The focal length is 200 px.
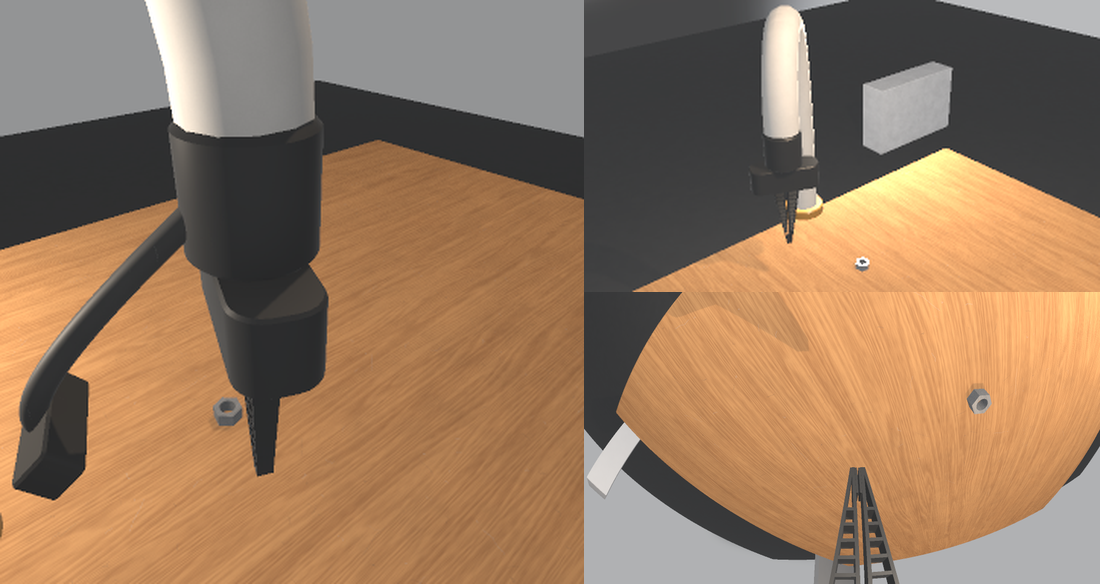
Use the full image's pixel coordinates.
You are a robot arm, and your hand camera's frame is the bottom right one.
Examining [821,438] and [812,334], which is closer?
[812,334]

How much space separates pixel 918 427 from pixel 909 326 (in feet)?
0.392

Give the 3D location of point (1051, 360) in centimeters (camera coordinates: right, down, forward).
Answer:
(27.5, -10.1, 14.0)

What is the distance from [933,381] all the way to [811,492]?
0.254 m

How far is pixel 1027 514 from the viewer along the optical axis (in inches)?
22.66

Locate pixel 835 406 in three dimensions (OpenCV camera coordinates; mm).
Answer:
(-7, -32, 207)

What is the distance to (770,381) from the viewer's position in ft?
0.605

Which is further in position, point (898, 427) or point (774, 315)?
point (898, 427)

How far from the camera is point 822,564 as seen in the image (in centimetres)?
115.3

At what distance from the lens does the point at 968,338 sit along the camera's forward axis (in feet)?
0.480

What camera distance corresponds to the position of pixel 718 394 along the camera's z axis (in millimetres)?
191

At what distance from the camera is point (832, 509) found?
37.6cm

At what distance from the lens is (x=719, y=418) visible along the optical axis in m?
0.215

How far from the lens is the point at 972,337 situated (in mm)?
145

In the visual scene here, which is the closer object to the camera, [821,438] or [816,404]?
[816,404]

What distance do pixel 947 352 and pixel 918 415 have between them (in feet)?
0.264

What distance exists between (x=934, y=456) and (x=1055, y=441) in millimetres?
321
